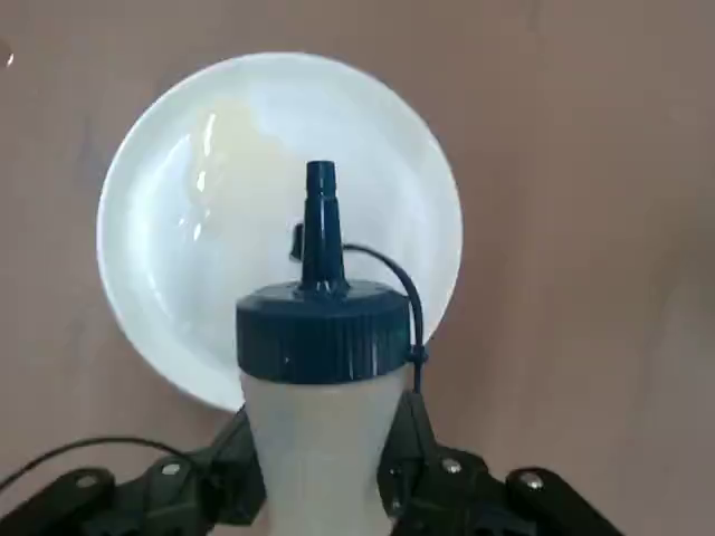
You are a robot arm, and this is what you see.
the glossy round white plate at (156, 247) distance to camera: 21.7 cm
farther of the spot at (542, 421) and the spot at (211, 112): the spot at (542, 421)
how much farther the spot at (642, 303) is than the spot at (390, 60): 8.1 cm
depth to the spot at (155, 448): 23.4 cm
the spot at (352, 19) depth (from camera): 23.2 cm
estimated depth of the spot at (41, 399): 21.4 cm
distance the glossy round white plate at (156, 247) to the spot at (211, 112): 7.2 cm
